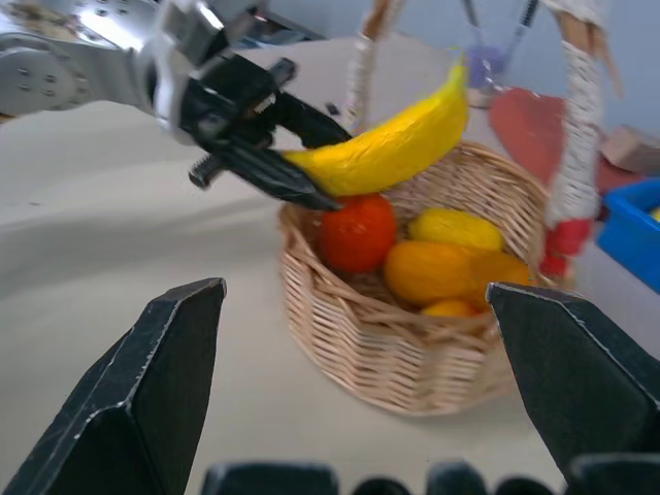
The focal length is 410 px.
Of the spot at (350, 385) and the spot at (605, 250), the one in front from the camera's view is the spot at (350, 385).
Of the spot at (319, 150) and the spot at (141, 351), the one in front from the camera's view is the spot at (141, 351).
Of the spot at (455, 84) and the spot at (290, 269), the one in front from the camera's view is the spot at (455, 84).
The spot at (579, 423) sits 7.0 cm from the camera.
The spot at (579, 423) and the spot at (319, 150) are 18.3 cm apart.
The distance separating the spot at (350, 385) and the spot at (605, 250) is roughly 31.7 cm.
